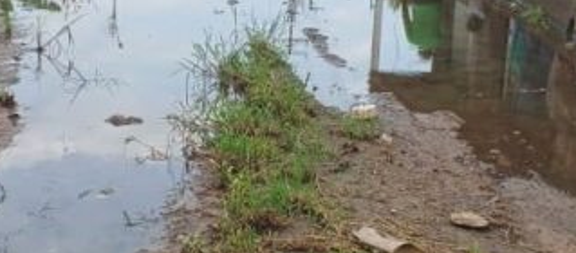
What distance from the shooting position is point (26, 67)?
19.7ft

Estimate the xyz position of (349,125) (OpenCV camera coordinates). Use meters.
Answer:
(0.27, 0.00, 5.05)

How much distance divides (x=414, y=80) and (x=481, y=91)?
38 centimetres

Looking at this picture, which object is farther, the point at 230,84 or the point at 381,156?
the point at 230,84

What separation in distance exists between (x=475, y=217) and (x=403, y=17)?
430 centimetres

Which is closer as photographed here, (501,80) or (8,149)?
(8,149)

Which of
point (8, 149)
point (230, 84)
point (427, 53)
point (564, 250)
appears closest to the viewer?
point (564, 250)

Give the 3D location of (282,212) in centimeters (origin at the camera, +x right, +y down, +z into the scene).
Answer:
(-2, 30, 391)

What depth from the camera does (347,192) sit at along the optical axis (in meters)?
4.22

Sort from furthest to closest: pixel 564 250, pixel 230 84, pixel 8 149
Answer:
pixel 230 84 > pixel 8 149 > pixel 564 250

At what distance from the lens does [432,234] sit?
387 centimetres

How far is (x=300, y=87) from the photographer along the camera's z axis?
5658 millimetres

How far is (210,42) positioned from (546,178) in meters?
2.75

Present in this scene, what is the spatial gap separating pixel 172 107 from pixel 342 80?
3.65ft

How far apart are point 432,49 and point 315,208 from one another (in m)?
3.32

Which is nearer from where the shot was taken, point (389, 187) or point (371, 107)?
point (389, 187)

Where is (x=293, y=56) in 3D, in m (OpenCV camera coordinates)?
(0.03, -0.42, 6.63)

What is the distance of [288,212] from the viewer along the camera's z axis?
12.9 ft

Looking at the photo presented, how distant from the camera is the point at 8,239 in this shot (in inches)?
148

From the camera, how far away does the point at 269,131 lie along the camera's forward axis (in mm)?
4837

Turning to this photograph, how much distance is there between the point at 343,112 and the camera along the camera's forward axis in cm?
538

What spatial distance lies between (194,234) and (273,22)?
3.90m

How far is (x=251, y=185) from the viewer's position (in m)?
4.15
